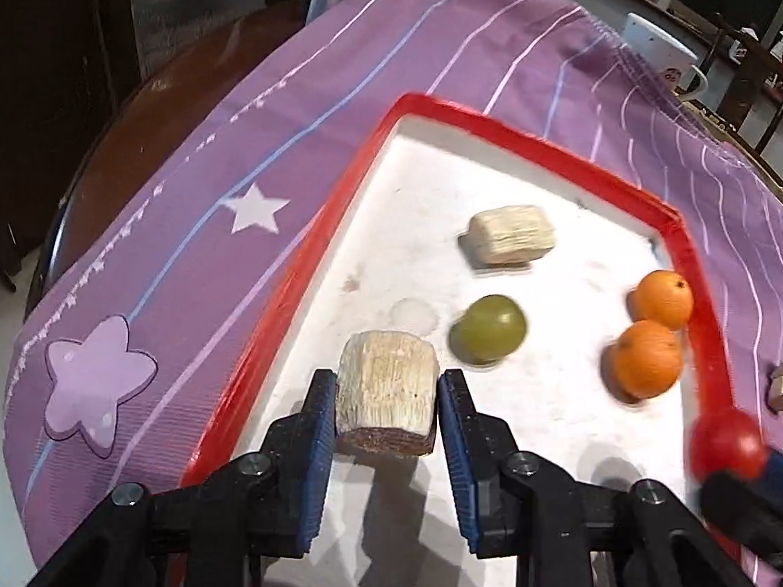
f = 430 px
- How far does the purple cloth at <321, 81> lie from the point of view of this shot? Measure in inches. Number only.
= 10.3
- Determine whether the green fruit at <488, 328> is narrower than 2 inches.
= Yes
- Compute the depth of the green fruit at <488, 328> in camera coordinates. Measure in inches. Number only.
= 6.2
